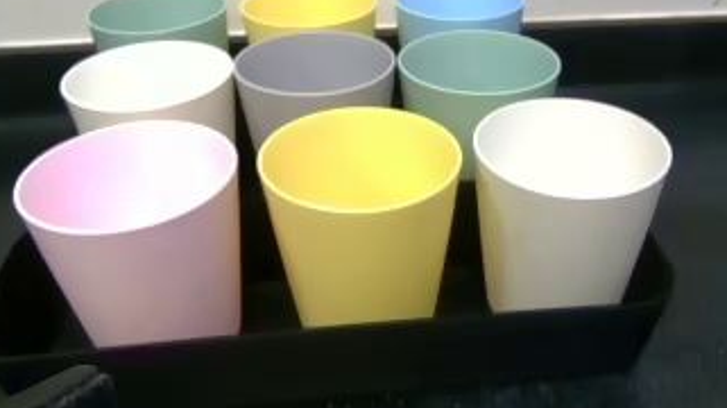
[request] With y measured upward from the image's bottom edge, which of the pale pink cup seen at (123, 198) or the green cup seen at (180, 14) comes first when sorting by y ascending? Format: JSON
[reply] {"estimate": "the pale pink cup"}
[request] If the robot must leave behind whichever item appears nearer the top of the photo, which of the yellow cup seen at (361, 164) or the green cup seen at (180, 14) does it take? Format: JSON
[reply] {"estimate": "the yellow cup"}
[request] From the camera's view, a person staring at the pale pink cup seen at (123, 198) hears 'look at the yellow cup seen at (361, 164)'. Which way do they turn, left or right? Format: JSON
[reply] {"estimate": "right"}
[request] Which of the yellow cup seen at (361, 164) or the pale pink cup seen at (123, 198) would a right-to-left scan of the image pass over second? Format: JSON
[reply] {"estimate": "the pale pink cup"}
